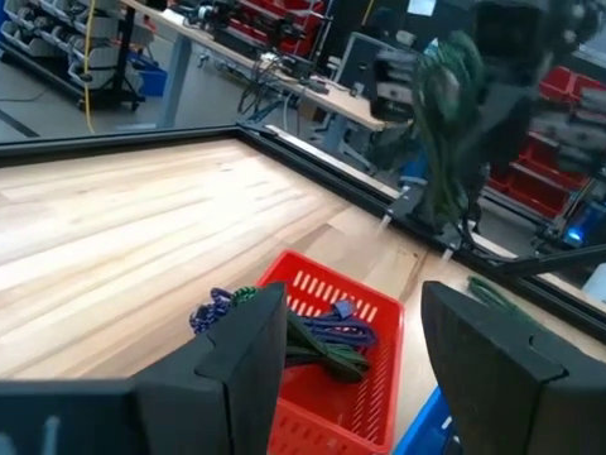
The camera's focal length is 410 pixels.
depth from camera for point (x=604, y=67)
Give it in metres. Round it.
roughly 3.37 metres
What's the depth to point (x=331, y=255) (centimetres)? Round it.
roughly 50 centimetres
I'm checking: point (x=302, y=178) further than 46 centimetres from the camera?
yes
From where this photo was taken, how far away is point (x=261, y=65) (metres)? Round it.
roughly 2.00 metres
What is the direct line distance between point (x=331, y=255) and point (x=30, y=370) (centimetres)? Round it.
roughly 32 centimetres
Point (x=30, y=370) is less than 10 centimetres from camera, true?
no
